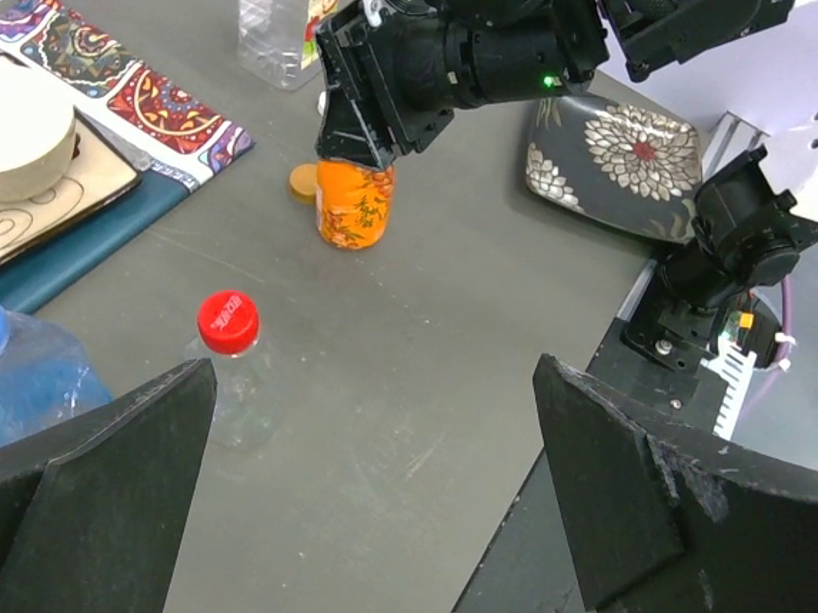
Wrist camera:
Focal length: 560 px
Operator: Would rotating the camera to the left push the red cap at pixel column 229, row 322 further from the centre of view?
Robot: no
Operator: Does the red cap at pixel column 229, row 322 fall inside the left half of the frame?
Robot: yes
